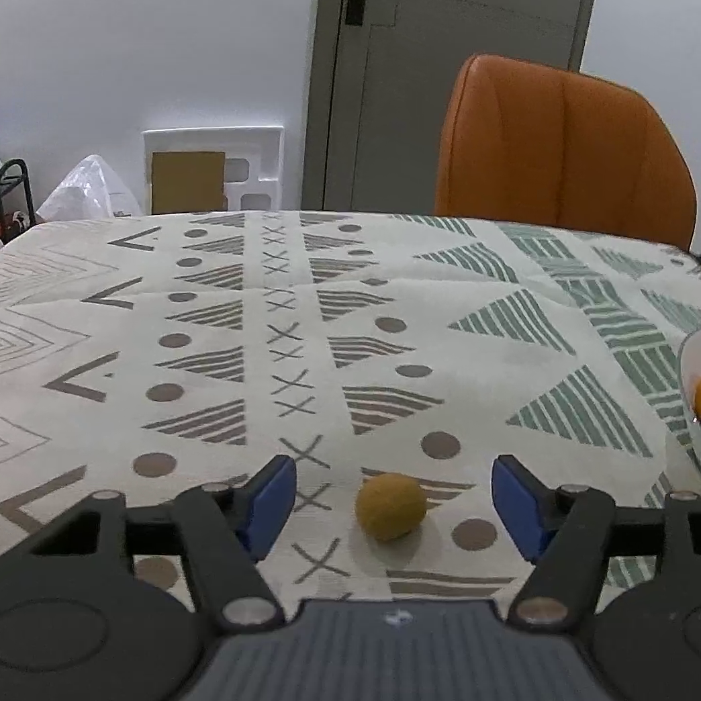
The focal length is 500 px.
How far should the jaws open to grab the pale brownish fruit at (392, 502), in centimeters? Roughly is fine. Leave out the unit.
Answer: 3
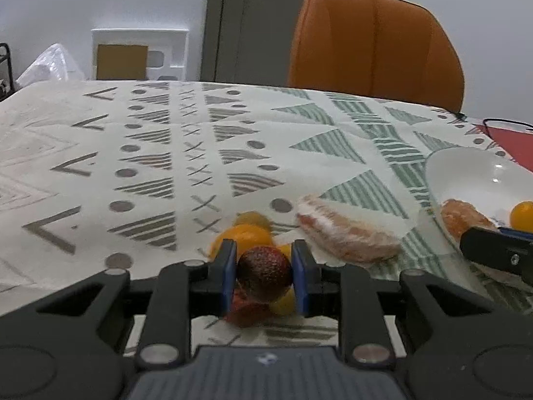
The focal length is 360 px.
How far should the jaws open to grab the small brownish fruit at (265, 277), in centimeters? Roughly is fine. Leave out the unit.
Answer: 2
